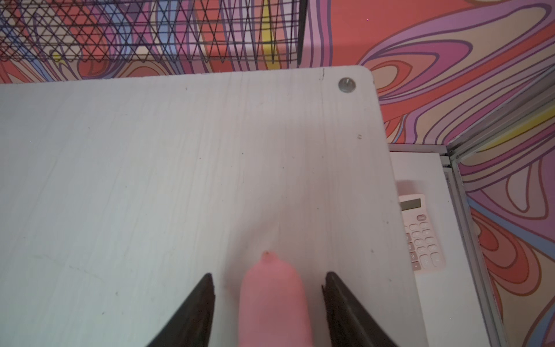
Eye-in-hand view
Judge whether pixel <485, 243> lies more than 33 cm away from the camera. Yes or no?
Yes

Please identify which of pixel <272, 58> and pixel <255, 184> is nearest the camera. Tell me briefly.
Of pixel <272, 58> and pixel <255, 184>, the lower depth value goes to pixel <255, 184>.

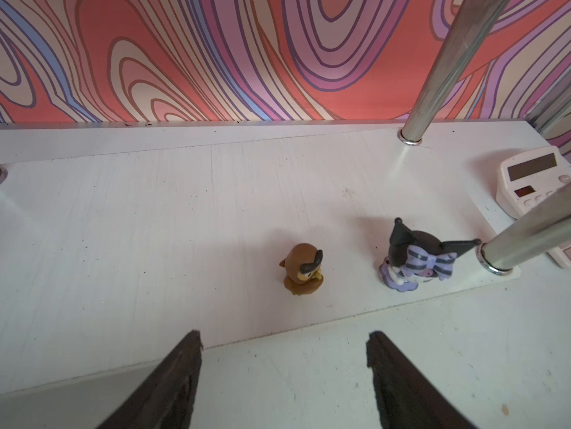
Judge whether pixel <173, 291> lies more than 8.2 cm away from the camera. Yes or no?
Yes

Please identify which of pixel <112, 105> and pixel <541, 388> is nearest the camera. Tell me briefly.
Of pixel <112, 105> and pixel <541, 388>, the lower depth value goes to pixel <541, 388>.

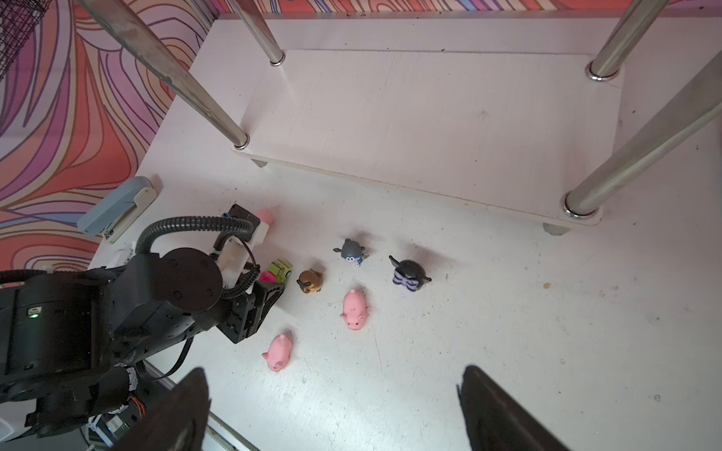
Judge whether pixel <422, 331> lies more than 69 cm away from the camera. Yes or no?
No

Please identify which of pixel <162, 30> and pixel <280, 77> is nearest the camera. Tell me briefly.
Of pixel <162, 30> and pixel <280, 77>, the lower depth value goes to pixel <280, 77>.

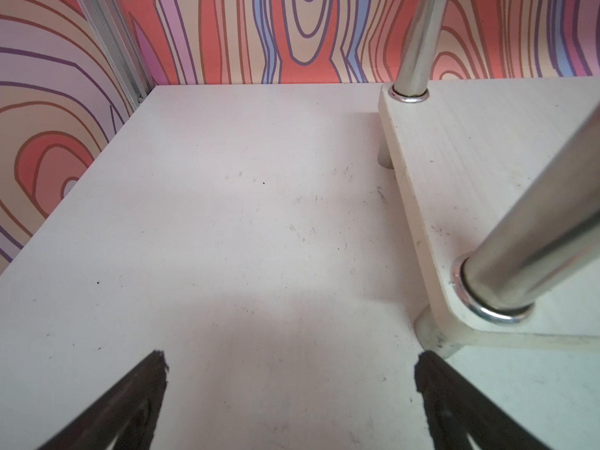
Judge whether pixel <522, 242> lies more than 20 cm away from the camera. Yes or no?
No

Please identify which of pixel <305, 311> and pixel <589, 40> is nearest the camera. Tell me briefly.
Of pixel <305, 311> and pixel <589, 40>, the lower depth value goes to pixel <305, 311>.

